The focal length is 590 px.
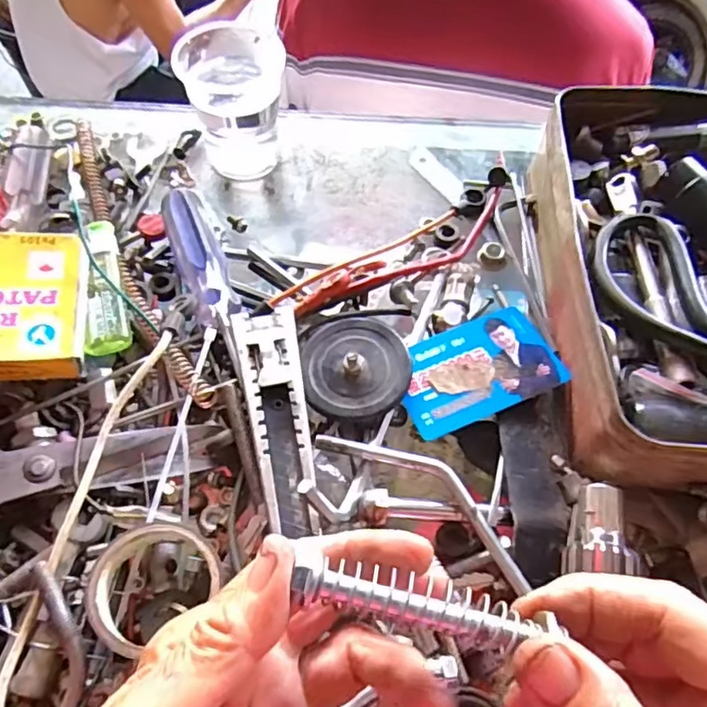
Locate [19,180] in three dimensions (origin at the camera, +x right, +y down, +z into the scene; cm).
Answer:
(-20.5, -10.6, 36.4)

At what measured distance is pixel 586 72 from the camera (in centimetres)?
61.6

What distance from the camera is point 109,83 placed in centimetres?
139.5

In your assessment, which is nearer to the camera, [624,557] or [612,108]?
[624,557]

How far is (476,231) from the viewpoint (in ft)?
1.259

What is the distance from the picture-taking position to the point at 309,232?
386 mm

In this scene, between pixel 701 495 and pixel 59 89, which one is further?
pixel 59 89

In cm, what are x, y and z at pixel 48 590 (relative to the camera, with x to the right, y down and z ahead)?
(-12.0, 9.3, 23.3)

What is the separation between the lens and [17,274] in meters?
0.289

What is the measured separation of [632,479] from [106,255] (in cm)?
29.6

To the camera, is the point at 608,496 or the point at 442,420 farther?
the point at 442,420

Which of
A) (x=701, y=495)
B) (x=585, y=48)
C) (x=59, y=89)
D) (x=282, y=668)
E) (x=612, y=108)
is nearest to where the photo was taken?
(x=282, y=668)

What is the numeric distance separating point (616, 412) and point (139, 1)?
1.450 meters

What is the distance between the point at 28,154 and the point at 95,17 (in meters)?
1.173

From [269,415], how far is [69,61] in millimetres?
1408

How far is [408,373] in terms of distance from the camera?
298mm

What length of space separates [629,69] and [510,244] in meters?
0.383

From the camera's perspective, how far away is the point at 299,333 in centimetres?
32.0

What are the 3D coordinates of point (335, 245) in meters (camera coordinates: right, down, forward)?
(-0.011, -0.069, 0.380)

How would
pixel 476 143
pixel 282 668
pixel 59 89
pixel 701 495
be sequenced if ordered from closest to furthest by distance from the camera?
pixel 282 668
pixel 701 495
pixel 476 143
pixel 59 89

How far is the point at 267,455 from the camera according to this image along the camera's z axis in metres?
0.273

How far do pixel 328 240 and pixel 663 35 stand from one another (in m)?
2.282

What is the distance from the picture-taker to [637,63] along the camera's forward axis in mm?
630
